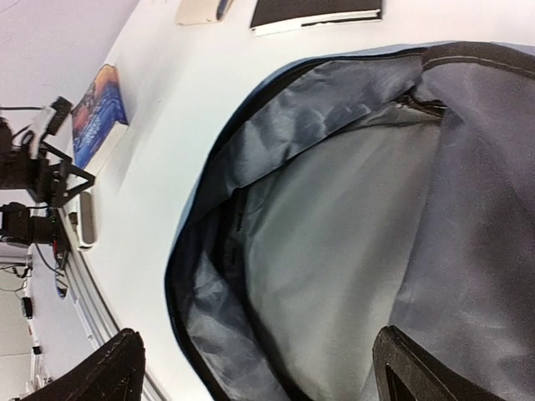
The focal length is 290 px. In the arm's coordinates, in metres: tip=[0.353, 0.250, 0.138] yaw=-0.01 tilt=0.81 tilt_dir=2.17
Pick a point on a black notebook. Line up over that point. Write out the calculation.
Black notebook: pixel (276, 16)
Going straight down, the gripper lands at: (350, 295)
Error right in the image: about -0.054 m
Error up in the image: about 0.281 m
Image right, in the arm's axes = (cos(yaw), sin(yaw)) = (cos(-0.01), sin(-0.01)) = (1.000, -0.010)
Image up, in the arm's axes = (-sin(yaw), cos(yaw)) = (0.010, 1.000)
Move = error right * image right + error up * image up = -0.054 * (1.000, -0.010) + 0.281 * (0.010, 1.000) = (-0.051, 0.282) m
Goal = tip + move = (0.353, 0.250) + (-0.051, 0.282) = (0.302, 0.532) m
Length of the move = sqrt((-0.051)^2 + 0.282^2) = 0.287 m
Lined up already (within 0.02 m)? 0.287 >= 0.02, so no
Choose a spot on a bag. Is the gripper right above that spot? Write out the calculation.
Bag: pixel (363, 204)
Going straight down, the gripper lands at: (350, 295)
Error right in the image: about 0.011 m
Error up in the image: about 0.067 m
Image right, in the arm's axes = (cos(yaw), sin(yaw)) = (cos(-0.01), sin(-0.01)) = (1.000, -0.010)
Image up, in the arm's axes = (-sin(yaw), cos(yaw)) = (0.010, 1.000)
Move = error right * image right + error up * image up = 0.011 * (1.000, -0.010) + 0.067 * (0.010, 1.000) = (0.012, 0.067) m
Goal = tip + move = (0.353, 0.250) + (0.012, 0.067) = (0.365, 0.317) m
Length of the move = sqrt(0.012^2 + 0.067^2) = 0.068 m
Lined up (within 0.02 m)? 0.068 >= 0.02, so no
